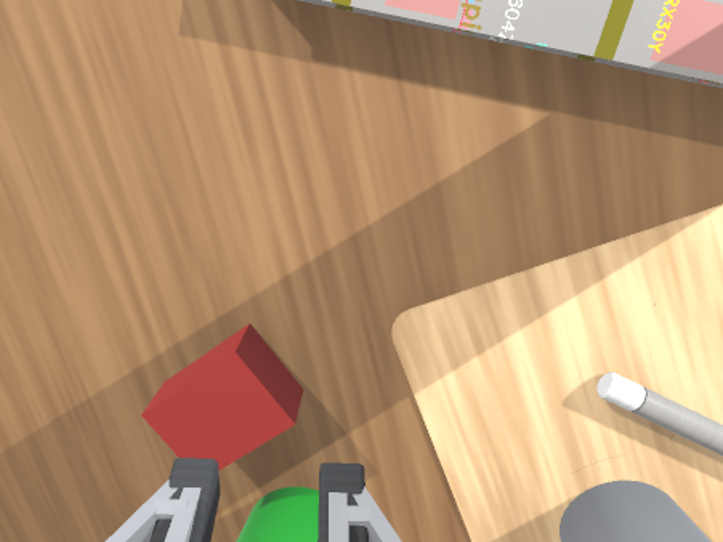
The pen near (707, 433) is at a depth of ten inches.
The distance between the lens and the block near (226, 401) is nine inches.
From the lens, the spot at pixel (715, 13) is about eight inches away.
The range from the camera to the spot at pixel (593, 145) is nine inches.
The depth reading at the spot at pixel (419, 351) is ten inches.
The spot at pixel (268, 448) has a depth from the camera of ten inches.
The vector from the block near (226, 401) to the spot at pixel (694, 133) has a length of seven inches.
